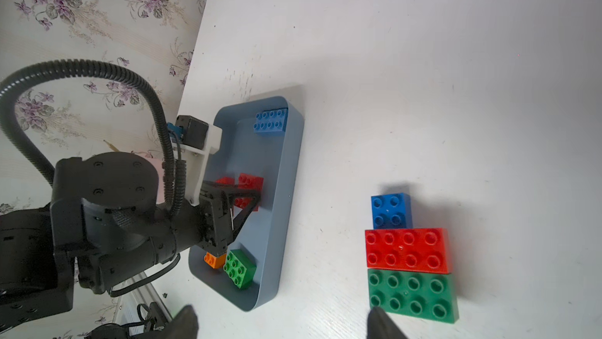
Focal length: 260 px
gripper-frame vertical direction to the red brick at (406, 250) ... down
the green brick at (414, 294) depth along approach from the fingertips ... 8 centimeters
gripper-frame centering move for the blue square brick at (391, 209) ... right by 11 centimeters and down by 5 centimeters
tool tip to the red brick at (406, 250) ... 16 centimeters
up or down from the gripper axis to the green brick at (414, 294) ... down
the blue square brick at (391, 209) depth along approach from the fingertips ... 15 centimeters
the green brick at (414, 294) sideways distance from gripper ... right by 11 centimeters
